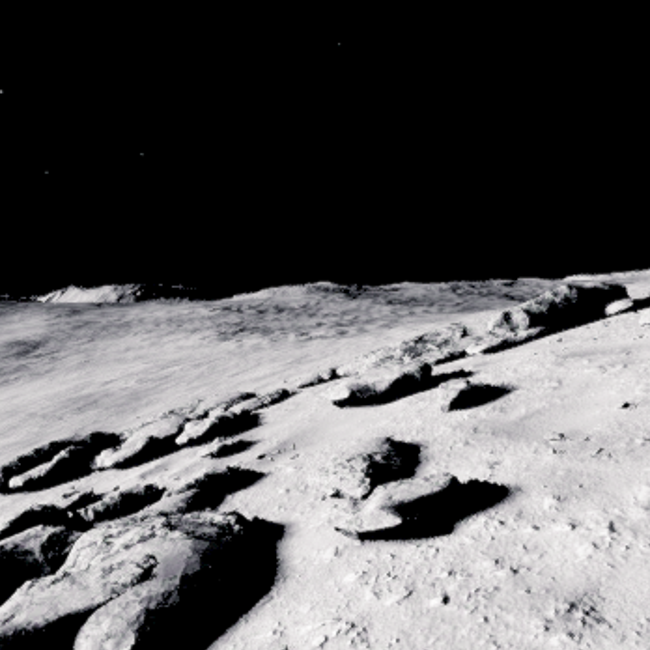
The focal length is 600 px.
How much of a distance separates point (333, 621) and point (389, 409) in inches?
159

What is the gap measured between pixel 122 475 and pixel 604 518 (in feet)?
20.4

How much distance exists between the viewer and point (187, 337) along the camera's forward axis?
48.6 meters

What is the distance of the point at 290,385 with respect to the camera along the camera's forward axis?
12046 millimetres

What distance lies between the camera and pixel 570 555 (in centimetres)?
284

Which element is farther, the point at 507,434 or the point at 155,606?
the point at 507,434

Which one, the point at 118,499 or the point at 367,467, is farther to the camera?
the point at 118,499

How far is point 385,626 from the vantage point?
2.70 m

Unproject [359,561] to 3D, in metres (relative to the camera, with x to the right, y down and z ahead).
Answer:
(0.14, 1.20, 3.36)

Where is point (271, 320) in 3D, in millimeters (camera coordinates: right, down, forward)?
(-5710, -591, 59996)

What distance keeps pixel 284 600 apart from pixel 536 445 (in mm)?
2020

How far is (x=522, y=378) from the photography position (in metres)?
6.36

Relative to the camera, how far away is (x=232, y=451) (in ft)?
23.8

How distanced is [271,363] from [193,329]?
37407 millimetres

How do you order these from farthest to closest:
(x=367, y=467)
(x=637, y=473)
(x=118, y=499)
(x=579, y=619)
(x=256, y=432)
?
(x=256, y=432), (x=118, y=499), (x=367, y=467), (x=637, y=473), (x=579, y=619)

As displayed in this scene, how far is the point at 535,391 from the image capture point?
5701 mm

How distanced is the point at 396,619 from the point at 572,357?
178 inches

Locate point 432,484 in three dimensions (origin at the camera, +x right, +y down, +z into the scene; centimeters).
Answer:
(56, 87, 366)

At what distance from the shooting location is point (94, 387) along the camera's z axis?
25.3m

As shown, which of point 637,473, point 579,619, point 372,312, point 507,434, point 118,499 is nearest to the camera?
point 579,619

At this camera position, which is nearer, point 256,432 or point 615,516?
point 615,516

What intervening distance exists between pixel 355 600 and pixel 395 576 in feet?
0.77

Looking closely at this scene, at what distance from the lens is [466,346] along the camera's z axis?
9049 millimetres
